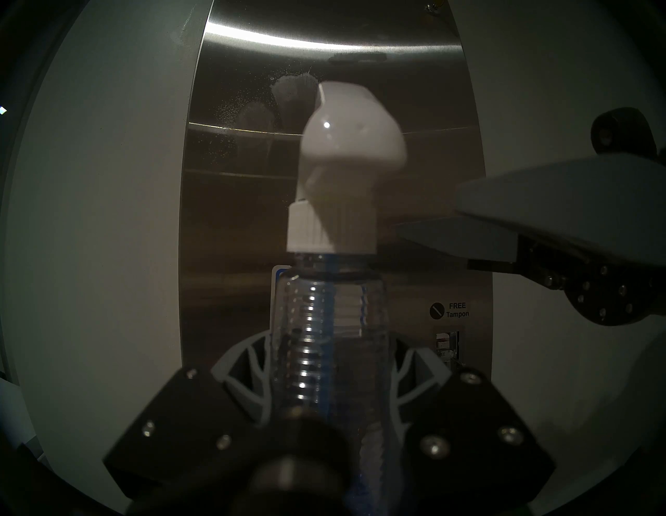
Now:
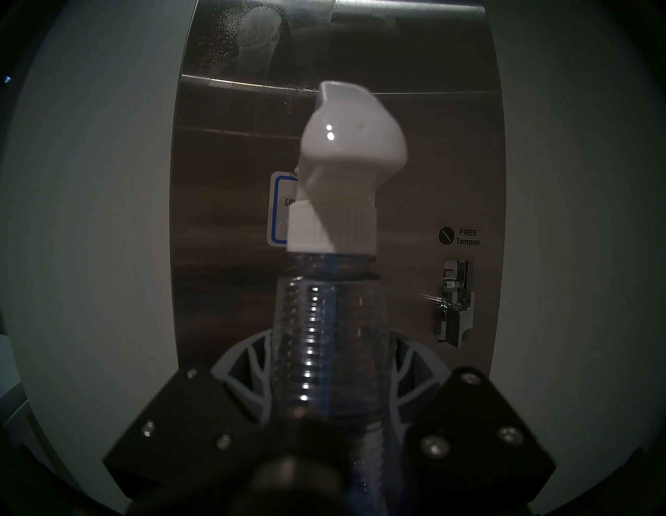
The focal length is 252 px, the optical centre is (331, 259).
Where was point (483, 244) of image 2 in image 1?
[473, 313]
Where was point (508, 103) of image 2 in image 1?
[492, 165]
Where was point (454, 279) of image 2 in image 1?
[447, 348]
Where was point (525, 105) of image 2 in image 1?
[510, 164]
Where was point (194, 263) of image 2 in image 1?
[204, 351]
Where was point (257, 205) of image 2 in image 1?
[261, 296]
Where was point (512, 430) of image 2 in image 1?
on the gripper
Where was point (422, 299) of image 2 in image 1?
hidden
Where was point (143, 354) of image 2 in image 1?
hidden
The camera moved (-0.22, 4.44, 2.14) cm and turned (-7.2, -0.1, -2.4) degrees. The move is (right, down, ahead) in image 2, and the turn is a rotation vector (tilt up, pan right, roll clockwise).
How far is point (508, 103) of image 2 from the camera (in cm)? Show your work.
In image 1: (492, 165)
Lens distortion: too large to triangulate
Depth ~ 28.8 cm
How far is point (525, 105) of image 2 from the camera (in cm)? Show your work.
In image 1: (510, 164)
Lens distortion: too large to triangulate
Depth ~ 29.5 cm
